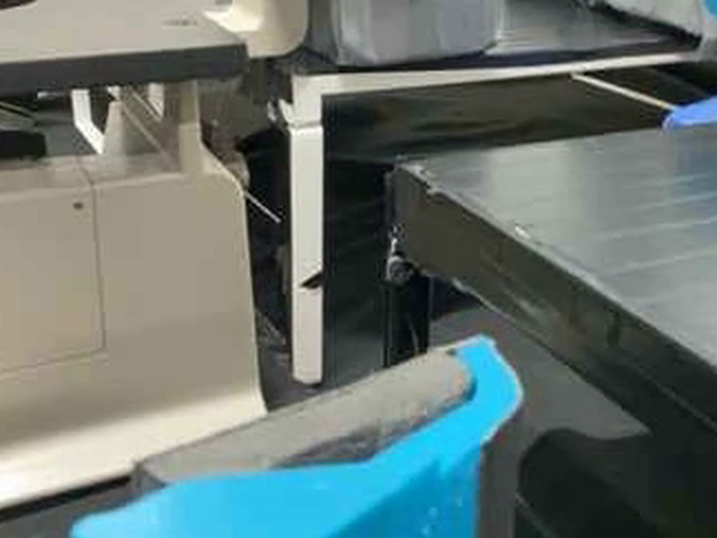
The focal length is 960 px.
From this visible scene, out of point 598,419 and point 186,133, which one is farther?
point 598,419

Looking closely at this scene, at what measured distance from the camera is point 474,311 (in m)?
0.51

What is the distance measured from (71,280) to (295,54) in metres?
0.14

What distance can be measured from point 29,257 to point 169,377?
8.0 cm

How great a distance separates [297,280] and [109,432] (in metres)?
0.10

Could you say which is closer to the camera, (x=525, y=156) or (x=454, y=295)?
(x=525, y=156)

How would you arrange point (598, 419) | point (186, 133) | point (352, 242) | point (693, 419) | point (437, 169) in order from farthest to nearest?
point (352, 242) > point (598, 419) > point (186, 133) > point (437, 169) > point (693, 419)

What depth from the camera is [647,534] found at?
1.164 ft

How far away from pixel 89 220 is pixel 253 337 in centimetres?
9.2

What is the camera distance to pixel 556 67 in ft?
1.55

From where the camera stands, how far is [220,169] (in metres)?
0.39

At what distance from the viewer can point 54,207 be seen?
367 mm

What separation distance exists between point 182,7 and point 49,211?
0.10 meters

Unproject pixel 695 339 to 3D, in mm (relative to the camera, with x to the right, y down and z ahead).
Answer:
(70, 15, 202)

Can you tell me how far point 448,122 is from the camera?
0.81 metres

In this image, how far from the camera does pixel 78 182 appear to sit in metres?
0.37

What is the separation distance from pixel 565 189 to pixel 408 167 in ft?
0.16

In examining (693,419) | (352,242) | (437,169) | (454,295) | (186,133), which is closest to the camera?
(693,419)

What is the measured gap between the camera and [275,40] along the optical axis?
40.2cm

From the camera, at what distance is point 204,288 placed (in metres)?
0.41

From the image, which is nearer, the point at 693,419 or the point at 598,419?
the point at 693,419

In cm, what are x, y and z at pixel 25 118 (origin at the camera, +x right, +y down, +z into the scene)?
(-14.0, -6.4, 40.9)

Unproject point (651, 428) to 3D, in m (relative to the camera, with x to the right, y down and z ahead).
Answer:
(0.064, 0.035, 0.212)
